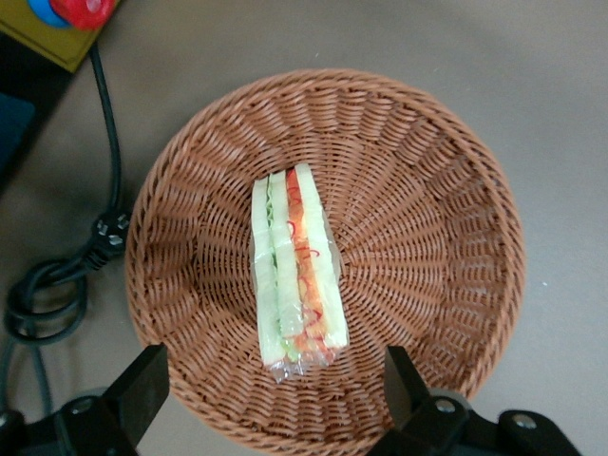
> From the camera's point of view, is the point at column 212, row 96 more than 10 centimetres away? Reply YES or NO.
YES
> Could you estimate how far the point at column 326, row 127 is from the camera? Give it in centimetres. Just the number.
30.1
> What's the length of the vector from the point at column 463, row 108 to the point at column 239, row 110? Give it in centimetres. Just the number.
19.3
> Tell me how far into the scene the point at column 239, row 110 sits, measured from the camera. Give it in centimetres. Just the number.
26.2
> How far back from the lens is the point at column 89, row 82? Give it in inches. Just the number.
12.1
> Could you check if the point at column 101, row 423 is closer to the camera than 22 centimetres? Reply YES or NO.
YES
